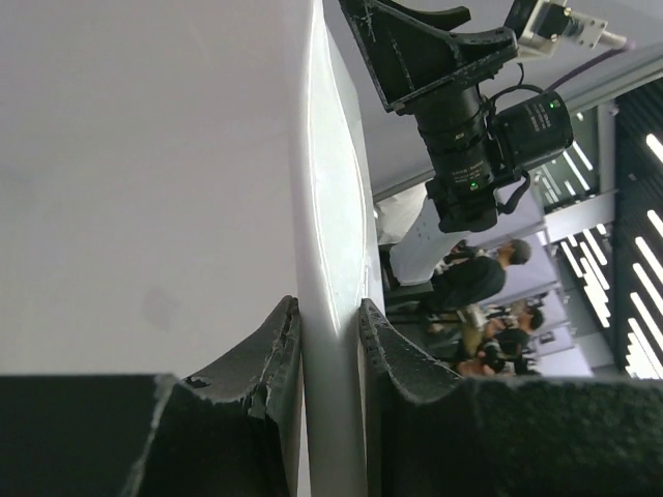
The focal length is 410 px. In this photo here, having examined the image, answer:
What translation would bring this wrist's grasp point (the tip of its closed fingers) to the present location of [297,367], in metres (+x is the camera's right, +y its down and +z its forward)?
(-0.009, 0.011, -0.046)

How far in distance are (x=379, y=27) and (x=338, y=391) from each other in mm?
263

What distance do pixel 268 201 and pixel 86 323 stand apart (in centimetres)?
15.0

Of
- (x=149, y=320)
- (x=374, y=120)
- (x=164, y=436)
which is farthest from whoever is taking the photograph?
(x=374, y=120)

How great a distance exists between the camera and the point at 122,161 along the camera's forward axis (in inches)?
11.56

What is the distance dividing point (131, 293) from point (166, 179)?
0.084 meters

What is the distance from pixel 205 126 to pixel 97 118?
0.076 m

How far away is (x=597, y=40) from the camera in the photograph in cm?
33.5

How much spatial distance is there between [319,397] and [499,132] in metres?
0.334

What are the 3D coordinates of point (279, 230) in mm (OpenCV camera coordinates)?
(-35, -15, 272)

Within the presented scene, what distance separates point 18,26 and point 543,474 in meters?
0.330

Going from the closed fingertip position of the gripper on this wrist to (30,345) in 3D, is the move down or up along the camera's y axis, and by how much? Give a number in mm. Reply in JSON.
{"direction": "down", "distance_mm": 45}

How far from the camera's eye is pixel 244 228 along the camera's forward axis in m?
0.279

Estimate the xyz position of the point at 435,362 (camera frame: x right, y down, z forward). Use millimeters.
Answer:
(22, 23, 85)

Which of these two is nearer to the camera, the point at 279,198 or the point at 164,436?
the point at 164,436

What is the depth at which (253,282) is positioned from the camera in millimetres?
271

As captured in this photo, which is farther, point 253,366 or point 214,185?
point 214,185

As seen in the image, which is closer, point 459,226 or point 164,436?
point 164,436

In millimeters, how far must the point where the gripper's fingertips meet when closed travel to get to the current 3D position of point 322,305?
25

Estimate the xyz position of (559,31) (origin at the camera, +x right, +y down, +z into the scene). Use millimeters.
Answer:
(181, -176, 319)

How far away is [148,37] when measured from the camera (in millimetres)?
263

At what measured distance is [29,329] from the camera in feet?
0.902

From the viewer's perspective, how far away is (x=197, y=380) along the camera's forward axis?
72 millimetres

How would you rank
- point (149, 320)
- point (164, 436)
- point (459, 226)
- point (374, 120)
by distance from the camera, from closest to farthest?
point (164, 436) < point (149, 320) < point (459, 226) < point (374, 120)

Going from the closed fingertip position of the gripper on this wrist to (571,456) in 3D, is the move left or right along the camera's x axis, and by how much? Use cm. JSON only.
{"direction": "right", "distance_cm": 1.8}

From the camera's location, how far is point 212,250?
11.00 inches

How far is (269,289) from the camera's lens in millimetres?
269
